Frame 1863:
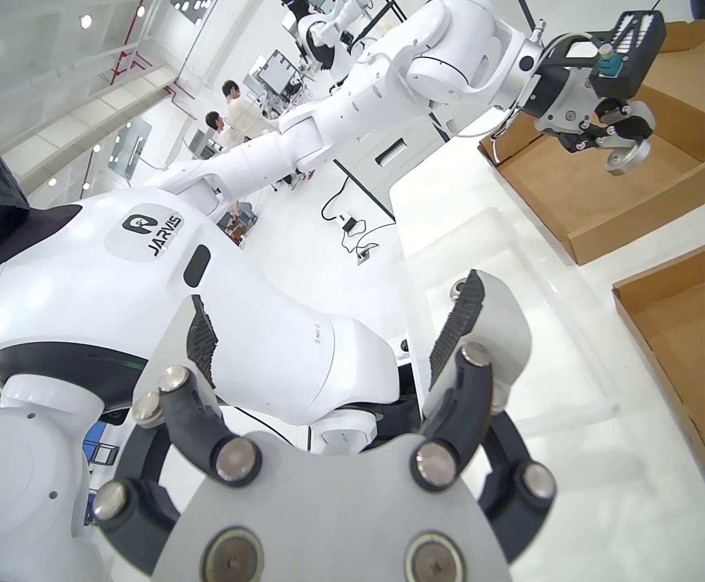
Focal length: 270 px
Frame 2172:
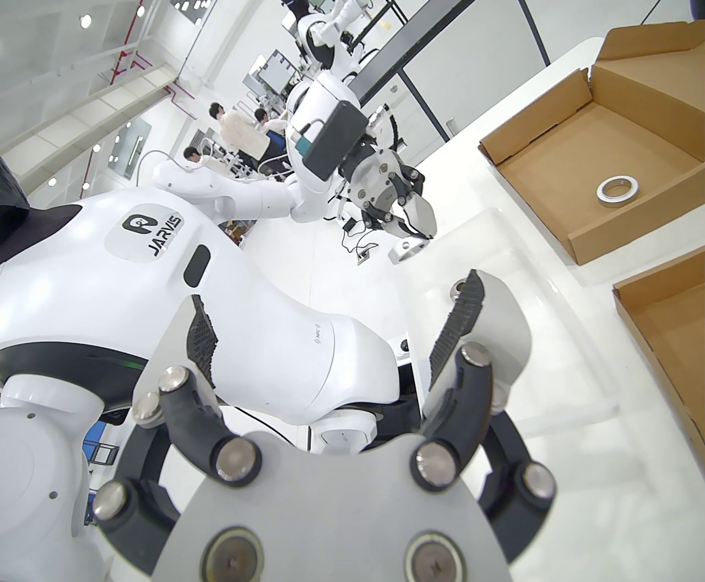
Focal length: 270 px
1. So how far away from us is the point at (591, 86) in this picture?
1.4 feet
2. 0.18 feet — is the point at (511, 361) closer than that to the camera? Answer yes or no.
No
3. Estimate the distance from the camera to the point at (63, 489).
0.7 feet
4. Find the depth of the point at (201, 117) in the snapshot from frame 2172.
17.4 feet
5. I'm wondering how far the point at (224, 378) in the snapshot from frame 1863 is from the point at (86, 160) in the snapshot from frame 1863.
22.8 feet
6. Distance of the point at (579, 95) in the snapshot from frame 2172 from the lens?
1.5 feet
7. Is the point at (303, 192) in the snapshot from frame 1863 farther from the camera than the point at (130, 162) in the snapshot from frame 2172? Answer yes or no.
No
